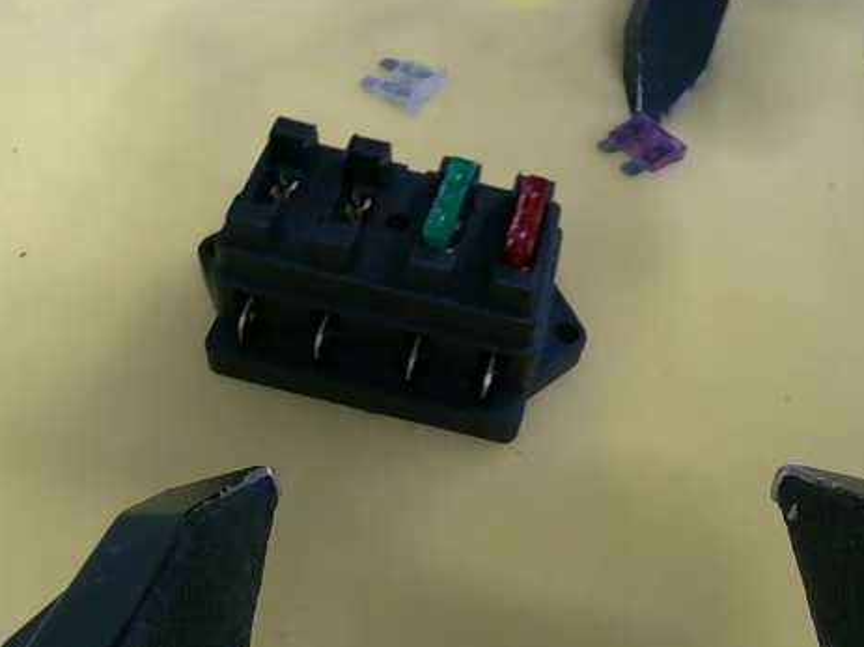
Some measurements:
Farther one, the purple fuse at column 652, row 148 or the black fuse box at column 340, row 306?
The purple fuse.

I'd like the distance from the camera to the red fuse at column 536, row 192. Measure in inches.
Roughly 5 in.

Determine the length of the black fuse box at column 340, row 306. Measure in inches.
Roughly 3 in.

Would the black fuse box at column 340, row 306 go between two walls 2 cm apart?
No.

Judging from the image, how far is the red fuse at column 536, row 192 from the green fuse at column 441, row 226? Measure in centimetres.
Roughly 2 cm.

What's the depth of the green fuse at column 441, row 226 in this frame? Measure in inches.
Roughly 5 in.

